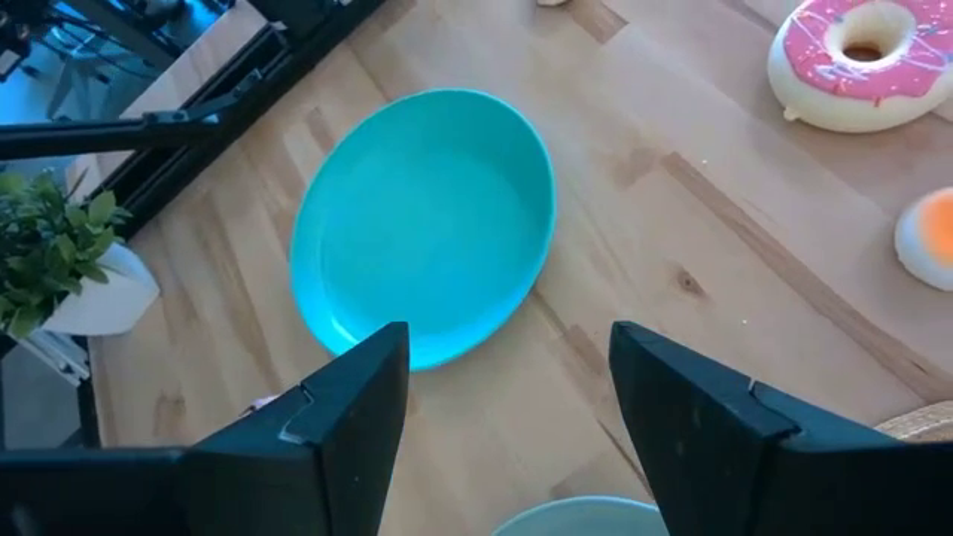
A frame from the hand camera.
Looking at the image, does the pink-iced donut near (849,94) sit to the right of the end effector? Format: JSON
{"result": true}
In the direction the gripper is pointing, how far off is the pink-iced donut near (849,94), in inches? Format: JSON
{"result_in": 5.9}
